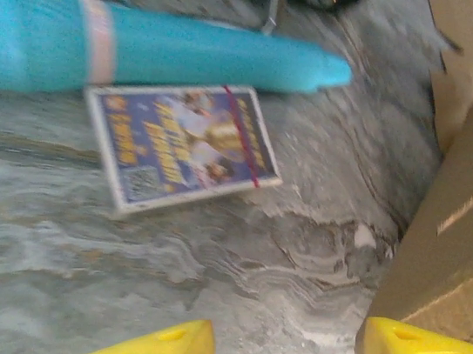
### If this image were spun half a turn, would the gripper appear right of the blue cylinder at (x=161, y=48)?
no

### If the camera swivels sideways, in which direction, left or right, does the blue cylinder at (x=161, y=48) get centred before it is lost?
left

